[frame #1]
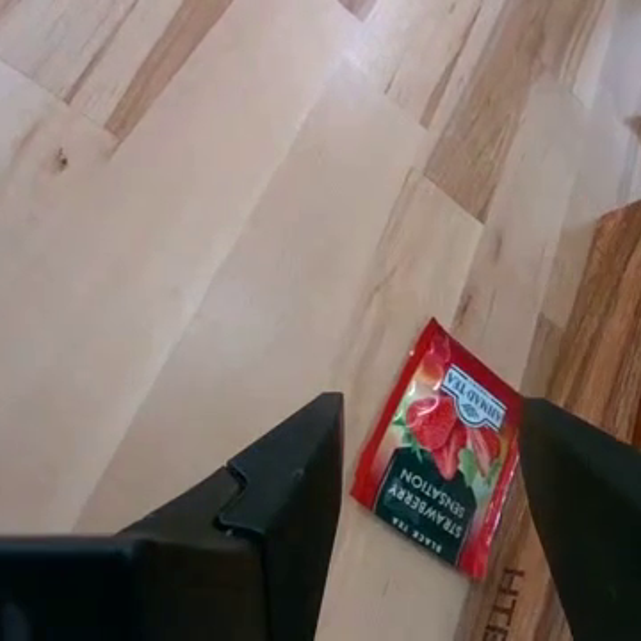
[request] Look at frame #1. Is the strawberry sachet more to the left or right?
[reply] right
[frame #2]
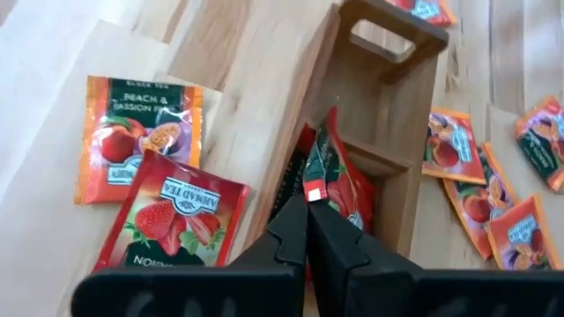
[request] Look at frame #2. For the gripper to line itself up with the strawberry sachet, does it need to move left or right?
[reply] left
